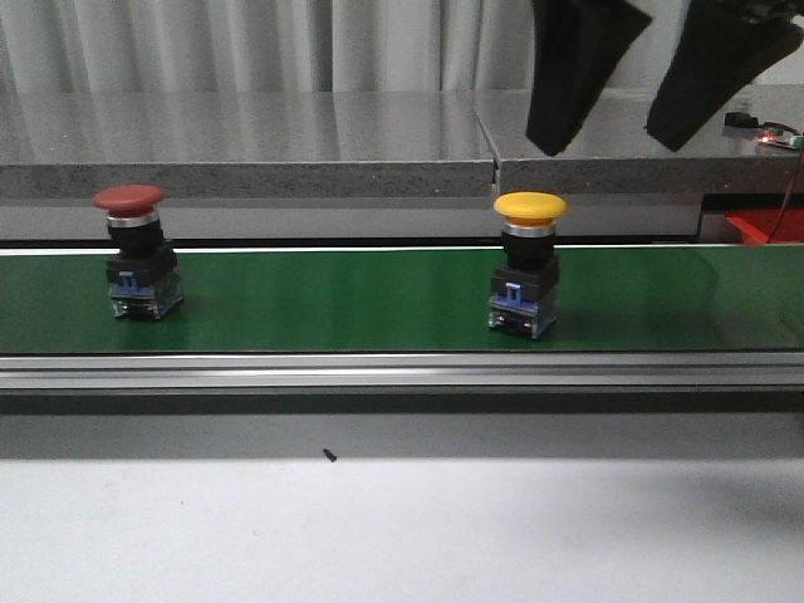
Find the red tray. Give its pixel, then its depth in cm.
(751, 221), 66.2 cm
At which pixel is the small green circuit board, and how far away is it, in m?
(770, 131), 0.661 m
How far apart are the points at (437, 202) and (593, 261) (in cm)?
26.7
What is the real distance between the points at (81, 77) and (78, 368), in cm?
122.2
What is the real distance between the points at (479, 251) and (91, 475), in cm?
29.1
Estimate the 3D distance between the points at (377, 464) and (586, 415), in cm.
13.9
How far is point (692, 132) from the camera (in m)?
0.31
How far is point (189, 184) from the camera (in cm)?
65.9
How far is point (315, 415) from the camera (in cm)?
39.9
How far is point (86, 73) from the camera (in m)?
1.31
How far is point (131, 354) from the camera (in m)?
0.34
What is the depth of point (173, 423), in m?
0.39
